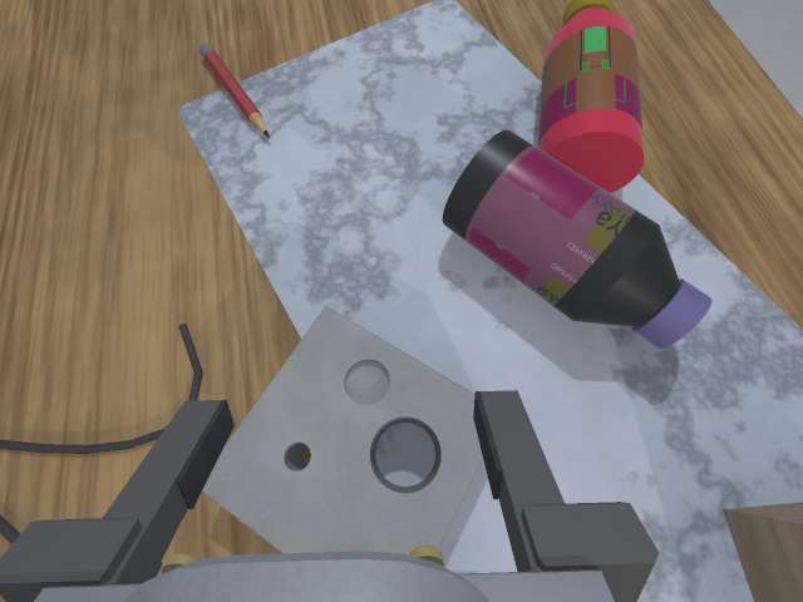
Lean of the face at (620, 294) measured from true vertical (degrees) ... 35
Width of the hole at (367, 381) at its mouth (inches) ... 0.7
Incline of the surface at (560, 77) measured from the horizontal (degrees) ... 55
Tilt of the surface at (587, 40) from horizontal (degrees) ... 23
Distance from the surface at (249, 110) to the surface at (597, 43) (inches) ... 8.1
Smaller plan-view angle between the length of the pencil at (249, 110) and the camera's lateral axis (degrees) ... 56
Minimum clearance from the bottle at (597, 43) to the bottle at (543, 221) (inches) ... 0.2
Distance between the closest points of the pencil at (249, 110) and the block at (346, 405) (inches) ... 5.3
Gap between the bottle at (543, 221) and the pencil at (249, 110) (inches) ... 5.1
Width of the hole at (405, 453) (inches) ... 1.1
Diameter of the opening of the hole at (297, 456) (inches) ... 0.4
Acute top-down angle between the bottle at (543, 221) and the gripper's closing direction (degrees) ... 44
